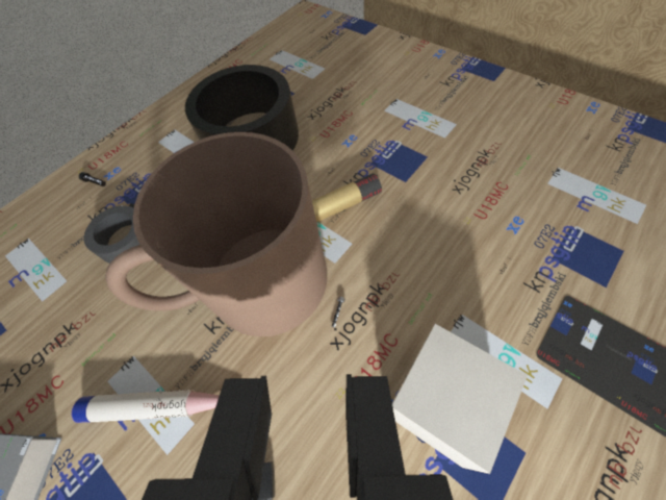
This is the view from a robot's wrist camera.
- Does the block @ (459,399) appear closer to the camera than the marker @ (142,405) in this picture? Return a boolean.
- True
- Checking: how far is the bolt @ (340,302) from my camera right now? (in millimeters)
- 252 mm
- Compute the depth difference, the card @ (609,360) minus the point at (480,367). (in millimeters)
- 42 mm
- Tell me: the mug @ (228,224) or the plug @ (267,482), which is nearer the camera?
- The plug
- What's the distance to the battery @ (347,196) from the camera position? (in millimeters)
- 283 mm
